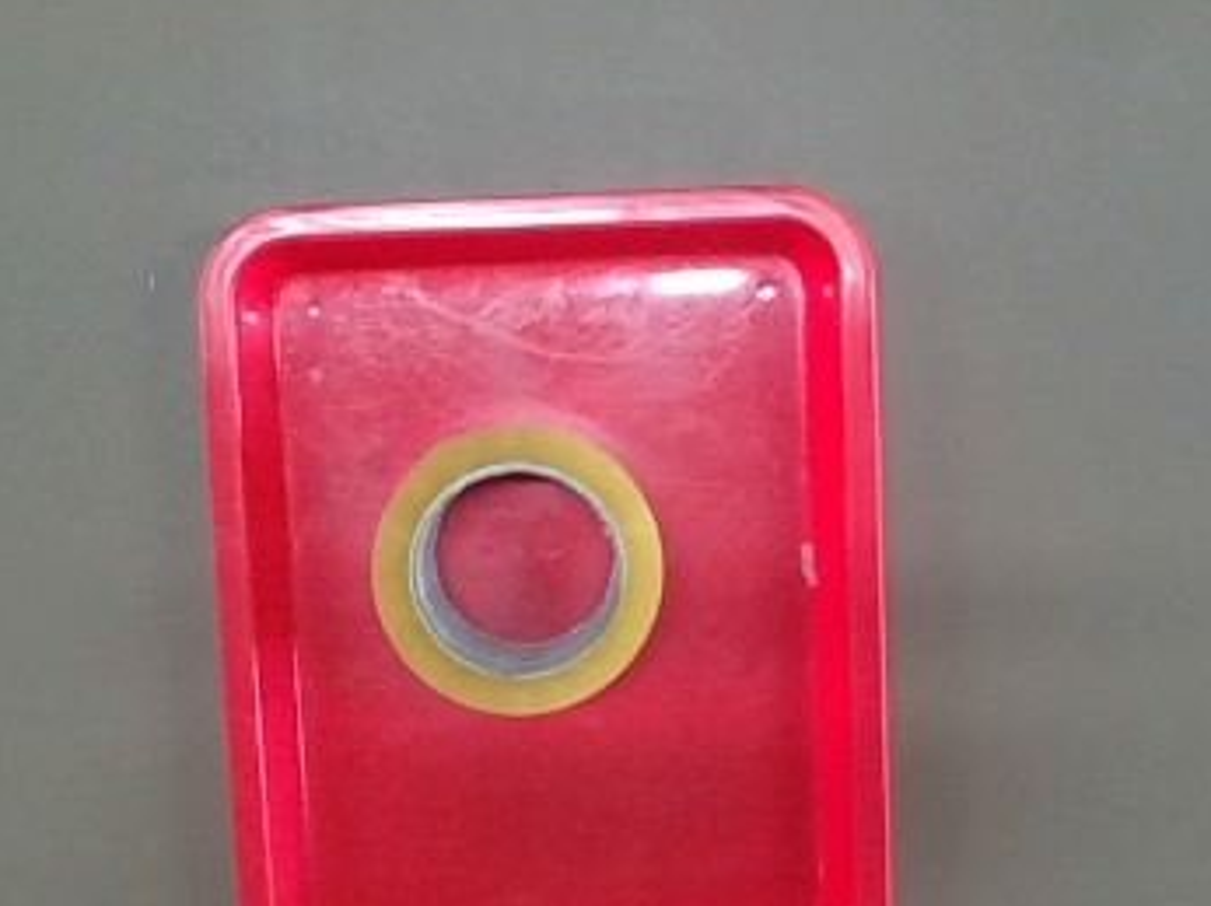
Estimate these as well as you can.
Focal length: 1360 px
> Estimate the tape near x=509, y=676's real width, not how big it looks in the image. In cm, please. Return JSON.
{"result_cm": 11.2}
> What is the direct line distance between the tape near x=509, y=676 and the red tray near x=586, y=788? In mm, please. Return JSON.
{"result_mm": 81}
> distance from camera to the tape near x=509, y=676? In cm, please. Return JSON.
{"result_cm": 52.4}
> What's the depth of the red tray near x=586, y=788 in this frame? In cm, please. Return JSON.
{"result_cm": 57.5}
